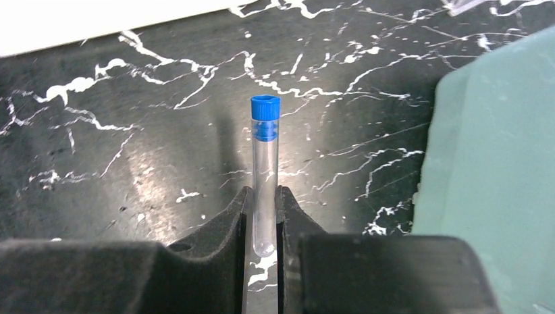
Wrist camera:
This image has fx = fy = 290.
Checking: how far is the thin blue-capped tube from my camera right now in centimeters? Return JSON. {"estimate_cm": 13.8}
